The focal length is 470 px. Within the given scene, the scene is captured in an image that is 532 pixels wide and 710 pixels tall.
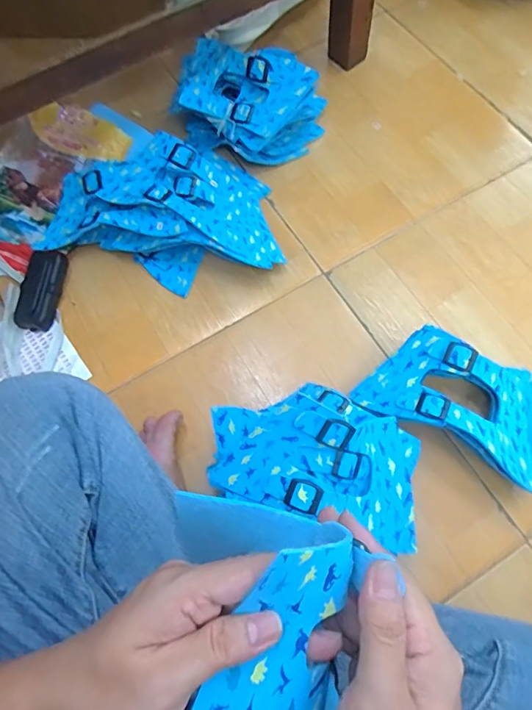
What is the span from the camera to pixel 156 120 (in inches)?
32.09

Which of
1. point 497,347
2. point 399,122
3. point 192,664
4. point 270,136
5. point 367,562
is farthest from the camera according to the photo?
point 399,122

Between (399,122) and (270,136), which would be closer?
(270,136)

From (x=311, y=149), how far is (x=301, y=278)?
239 millimetres

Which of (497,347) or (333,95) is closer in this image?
(497,347)

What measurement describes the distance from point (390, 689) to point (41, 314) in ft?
1.894

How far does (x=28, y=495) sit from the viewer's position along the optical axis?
0.336m

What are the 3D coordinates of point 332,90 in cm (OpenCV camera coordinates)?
(11.4, -45.1, 80.2)

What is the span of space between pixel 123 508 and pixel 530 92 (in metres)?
0.870

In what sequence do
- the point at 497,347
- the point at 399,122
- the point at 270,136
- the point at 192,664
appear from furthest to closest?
the point at 399,122 > the point at 270,136 > the point at 497,347 > the point at 192,664

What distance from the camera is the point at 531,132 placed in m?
0.733

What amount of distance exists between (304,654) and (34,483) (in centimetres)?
22.1

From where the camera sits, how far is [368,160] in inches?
28.82

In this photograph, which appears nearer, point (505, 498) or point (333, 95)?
point (505, 498)

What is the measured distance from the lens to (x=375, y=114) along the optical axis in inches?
30.40

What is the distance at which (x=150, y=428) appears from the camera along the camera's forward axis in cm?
55.0

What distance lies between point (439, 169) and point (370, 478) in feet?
1.636

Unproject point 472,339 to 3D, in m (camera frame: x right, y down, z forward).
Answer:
(0.269, -0.021, 0.611)

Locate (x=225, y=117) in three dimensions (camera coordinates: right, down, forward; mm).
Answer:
(-59, -342, 678)

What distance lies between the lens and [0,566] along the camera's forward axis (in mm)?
328

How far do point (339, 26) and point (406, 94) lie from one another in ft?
0.494

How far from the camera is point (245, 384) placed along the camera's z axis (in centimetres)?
60.4

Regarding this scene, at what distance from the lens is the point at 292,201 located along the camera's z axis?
0.702 m
